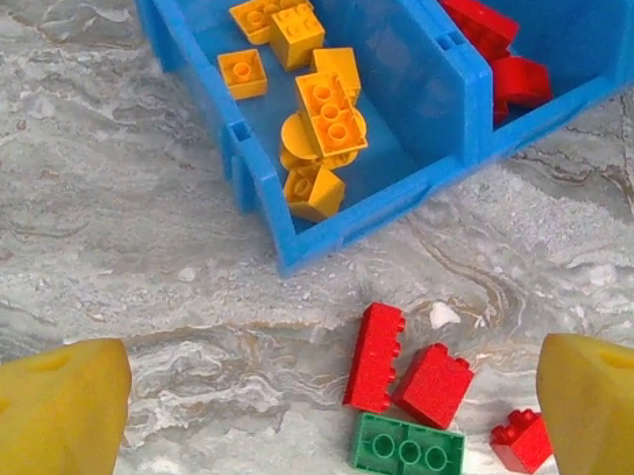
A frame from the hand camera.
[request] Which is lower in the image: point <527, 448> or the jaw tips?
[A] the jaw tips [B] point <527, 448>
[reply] [B]
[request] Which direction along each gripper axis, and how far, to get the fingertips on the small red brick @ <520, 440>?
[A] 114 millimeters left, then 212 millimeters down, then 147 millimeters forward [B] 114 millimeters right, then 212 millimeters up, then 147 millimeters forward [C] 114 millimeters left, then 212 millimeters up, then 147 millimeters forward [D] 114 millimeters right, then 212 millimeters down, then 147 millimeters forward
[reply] [D]
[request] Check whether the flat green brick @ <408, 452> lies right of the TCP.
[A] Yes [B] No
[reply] [A]
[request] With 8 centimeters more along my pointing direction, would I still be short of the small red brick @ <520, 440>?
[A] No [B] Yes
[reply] [B]
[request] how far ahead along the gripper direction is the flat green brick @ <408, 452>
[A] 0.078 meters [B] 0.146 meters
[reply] [B]
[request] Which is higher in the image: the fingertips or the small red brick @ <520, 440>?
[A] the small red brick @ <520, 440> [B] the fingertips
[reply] [B]
